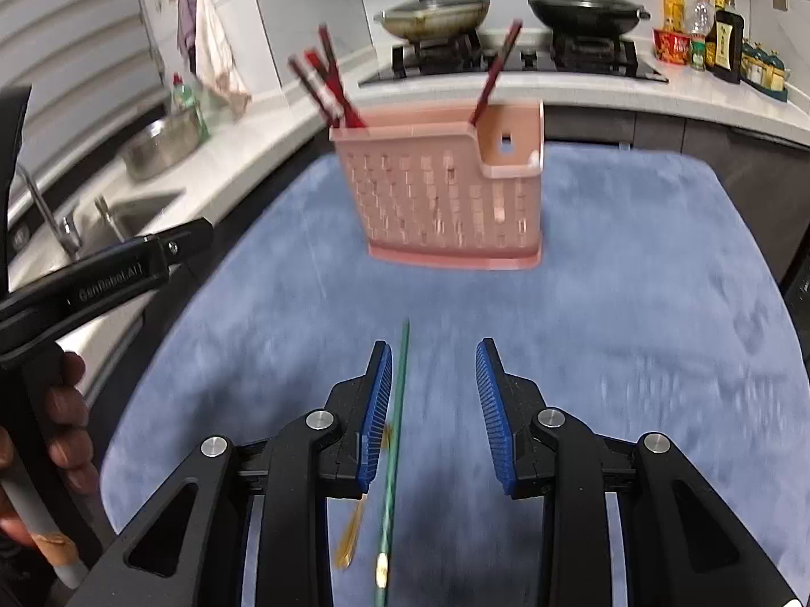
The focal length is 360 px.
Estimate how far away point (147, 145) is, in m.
0.609
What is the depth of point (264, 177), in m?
0.588
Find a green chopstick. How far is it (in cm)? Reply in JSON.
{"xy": [384, 556], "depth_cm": 17.1}
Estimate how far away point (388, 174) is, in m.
0.307
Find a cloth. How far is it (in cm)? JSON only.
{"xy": [648, 318], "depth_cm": 27.1}
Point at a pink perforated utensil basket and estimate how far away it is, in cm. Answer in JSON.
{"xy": [441, 190], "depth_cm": 30.5}
